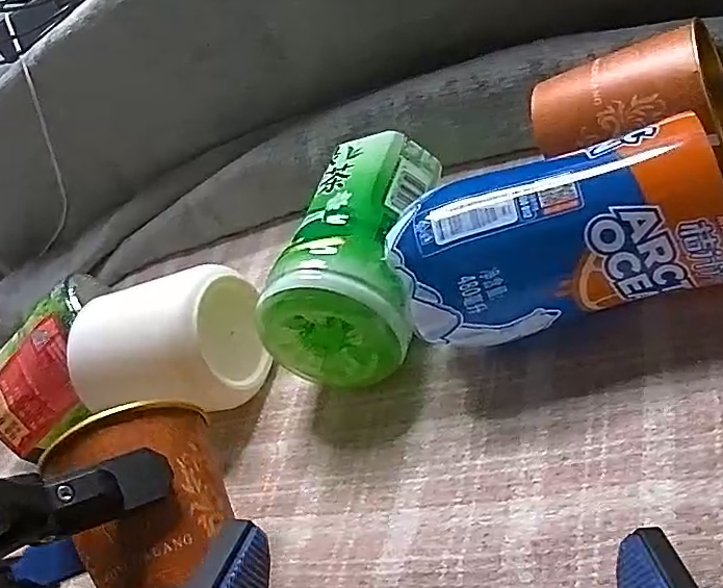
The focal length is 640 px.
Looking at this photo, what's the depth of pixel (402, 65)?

Somewhere near 37 cm.

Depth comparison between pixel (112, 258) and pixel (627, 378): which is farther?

Pixel (112, 258) is more distant.

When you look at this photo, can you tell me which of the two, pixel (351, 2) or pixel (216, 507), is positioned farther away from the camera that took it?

It's pixel (351, 2).

